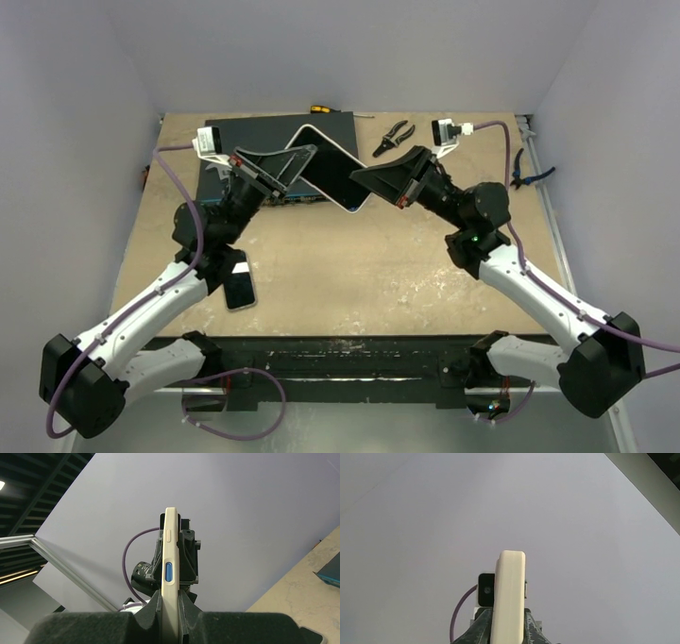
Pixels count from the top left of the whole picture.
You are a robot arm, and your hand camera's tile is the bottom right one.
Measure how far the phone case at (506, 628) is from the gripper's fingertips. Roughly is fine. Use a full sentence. The separation between the fingertips and the phone case at (506, 628) measures 4 centimetres.
